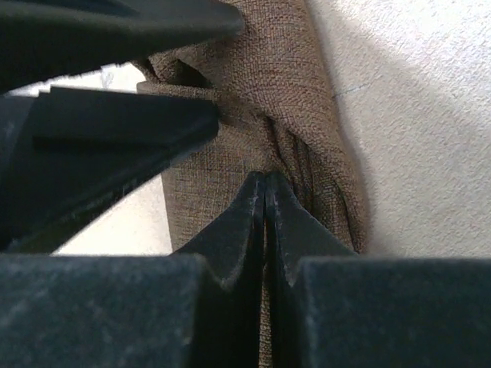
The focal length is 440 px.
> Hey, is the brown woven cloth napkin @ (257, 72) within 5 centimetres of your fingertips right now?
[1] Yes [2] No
1
